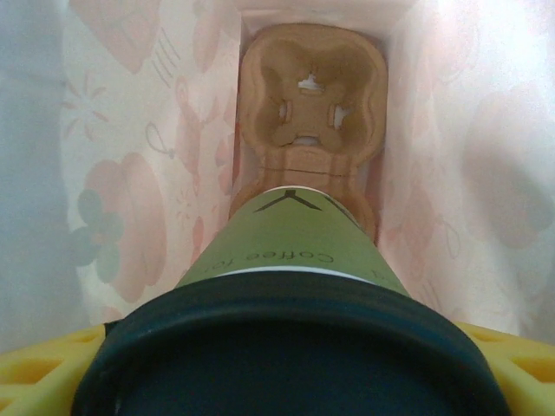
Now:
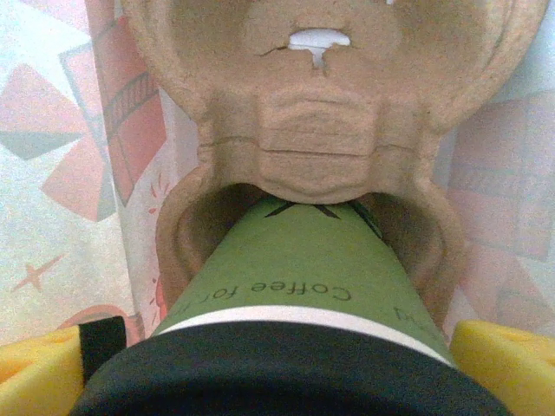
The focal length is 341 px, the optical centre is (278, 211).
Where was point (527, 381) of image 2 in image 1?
on the gripper
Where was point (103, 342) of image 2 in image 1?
on the gripper
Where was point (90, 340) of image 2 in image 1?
on the gripper
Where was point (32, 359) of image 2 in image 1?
on the gripper
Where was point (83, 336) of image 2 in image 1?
on the gripper
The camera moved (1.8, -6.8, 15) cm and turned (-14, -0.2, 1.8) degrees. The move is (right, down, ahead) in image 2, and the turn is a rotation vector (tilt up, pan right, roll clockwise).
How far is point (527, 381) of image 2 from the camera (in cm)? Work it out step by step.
In image 1: it moves with the camera, so can't triangulate
Depth ≈ 6.5 cm
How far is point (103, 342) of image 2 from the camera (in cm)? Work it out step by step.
In image 1: it moves with the camera, so can't triangulate
Depth ≈ 8.5 cm
